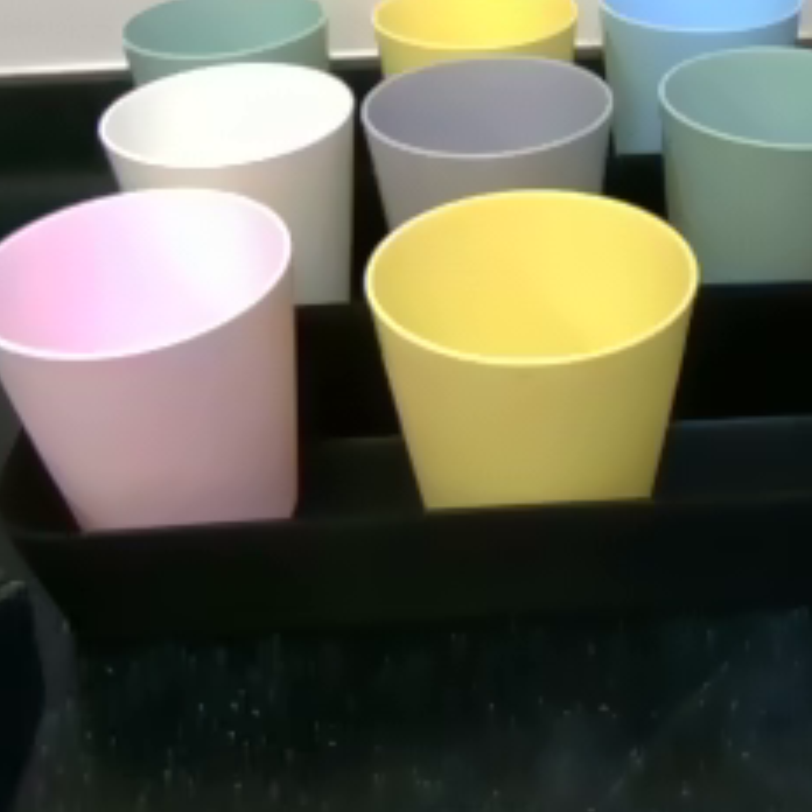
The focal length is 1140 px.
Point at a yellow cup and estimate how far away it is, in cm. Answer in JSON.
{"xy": [530, 288], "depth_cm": 29.3}
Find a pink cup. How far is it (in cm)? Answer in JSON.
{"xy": [134, 292], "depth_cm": 30.0}
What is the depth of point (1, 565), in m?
0.311
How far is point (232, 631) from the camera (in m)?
0.287
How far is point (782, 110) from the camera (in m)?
0.367
